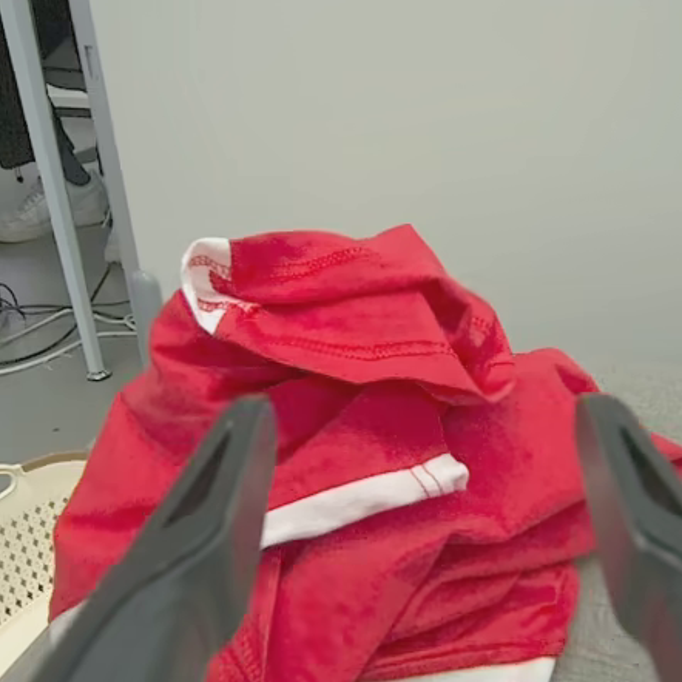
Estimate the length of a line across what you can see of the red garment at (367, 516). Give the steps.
Real size: about 19.3 cm
Edge pixels: (117, 400), (571, 612)
Size in the image = sqrt((571 - 117)^2 + (612 - 400)^2) = 501 px
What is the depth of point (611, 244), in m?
0.77
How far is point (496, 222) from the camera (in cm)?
79.0
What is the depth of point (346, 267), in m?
0.27
